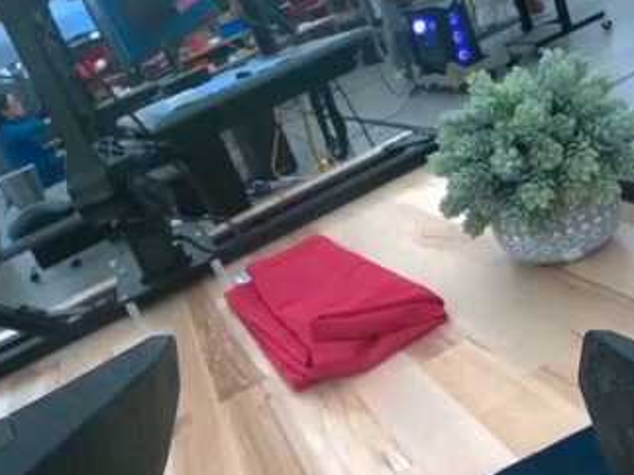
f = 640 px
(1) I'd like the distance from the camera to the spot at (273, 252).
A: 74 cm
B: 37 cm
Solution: A
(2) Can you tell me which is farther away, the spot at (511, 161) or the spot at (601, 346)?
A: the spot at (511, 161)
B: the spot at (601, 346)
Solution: A
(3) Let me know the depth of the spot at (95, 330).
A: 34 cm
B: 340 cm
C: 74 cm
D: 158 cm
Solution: C
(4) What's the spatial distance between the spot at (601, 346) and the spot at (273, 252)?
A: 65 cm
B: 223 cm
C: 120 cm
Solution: A
